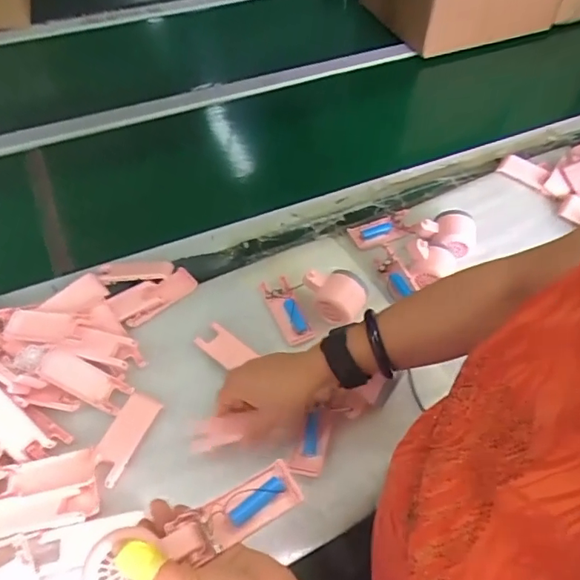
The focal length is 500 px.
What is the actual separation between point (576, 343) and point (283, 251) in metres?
0.49

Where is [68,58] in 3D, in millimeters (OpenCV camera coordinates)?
(-507, -530, 1148)

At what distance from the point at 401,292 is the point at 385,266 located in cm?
5.2

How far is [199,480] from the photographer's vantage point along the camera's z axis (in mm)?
542

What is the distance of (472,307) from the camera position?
435 mm

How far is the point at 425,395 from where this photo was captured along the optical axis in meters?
0.59

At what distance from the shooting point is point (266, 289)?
66.9 centimetres

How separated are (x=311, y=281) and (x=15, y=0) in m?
0.87

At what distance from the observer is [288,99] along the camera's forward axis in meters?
1.04

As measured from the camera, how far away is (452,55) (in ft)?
3.75

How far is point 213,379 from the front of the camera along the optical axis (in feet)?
1.99

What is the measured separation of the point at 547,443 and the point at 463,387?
0.08 meters

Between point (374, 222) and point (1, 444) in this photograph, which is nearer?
point (1, 444)

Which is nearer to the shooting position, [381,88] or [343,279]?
[343,279]

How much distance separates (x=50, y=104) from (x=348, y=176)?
0.76m

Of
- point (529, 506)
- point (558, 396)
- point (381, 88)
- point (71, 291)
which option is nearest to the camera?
point (529, 506)

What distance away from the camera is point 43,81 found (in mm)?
1048

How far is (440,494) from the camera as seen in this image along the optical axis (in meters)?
0.30

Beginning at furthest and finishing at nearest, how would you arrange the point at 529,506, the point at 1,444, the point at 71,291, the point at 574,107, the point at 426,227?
1. the point at 574,107
2. the point at 426,227
3. the point at 71,291
4. the point at 1,444
5. the point at 529,506

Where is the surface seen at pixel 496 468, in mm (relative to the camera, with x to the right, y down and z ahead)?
(118, 102, 287)

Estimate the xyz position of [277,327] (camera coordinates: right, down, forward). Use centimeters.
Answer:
(-1.6, 4.9, 65.2)

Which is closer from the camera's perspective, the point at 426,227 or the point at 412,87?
the point at 426,227

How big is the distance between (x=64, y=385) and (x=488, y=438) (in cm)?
47.1
